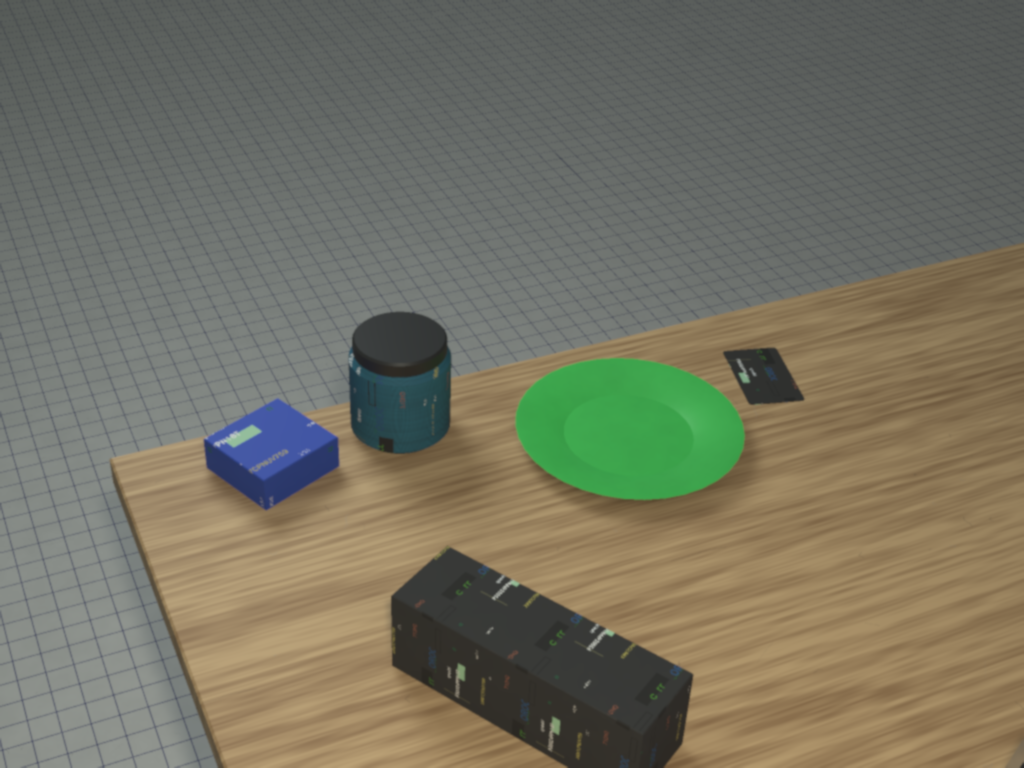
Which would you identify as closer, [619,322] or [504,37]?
[619,322]

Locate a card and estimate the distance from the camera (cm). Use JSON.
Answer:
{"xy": [763, 376], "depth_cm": 138.5}

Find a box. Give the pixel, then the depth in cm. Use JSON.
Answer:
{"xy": [537, 667], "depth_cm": 98.4}

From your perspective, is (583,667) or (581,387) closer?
(583,667)

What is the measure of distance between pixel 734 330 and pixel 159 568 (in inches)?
24.01

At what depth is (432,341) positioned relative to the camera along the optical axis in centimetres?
124.3

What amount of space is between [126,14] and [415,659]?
3.60 meters

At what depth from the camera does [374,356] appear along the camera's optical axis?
1222 mm

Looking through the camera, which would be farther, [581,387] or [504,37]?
[504,37]

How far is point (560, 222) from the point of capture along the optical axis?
11.107 ft

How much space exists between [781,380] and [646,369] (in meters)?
0.13

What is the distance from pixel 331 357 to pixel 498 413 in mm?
1637

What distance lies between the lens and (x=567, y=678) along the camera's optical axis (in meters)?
0.98

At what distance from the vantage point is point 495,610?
3.362 feet

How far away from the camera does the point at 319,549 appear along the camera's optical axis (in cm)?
117.3

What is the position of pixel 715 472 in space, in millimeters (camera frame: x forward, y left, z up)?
(1248, -173, -75)

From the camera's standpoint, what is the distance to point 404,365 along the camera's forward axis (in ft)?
3.99

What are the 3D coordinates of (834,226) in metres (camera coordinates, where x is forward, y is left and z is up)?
(3.418, -0.749, 0.366)

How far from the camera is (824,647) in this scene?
110.8cm
